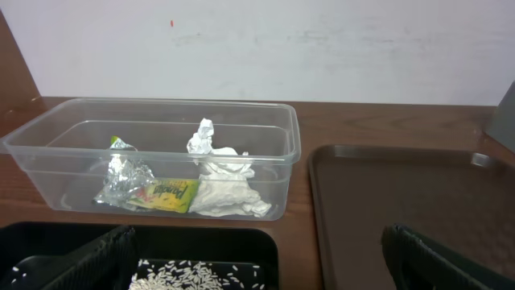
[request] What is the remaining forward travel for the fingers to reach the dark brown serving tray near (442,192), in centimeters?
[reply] Around 21.9 cm.
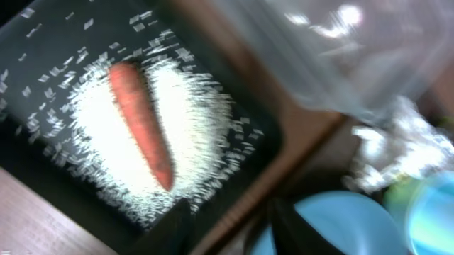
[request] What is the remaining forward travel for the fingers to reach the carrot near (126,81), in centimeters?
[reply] Around 13.0 cm.
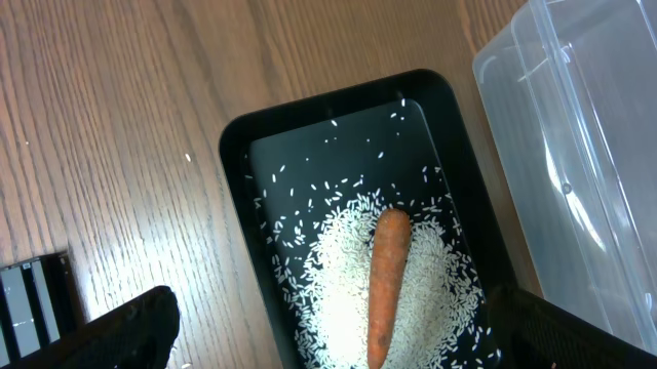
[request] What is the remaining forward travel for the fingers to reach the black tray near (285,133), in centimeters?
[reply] Around 20.1 cm.
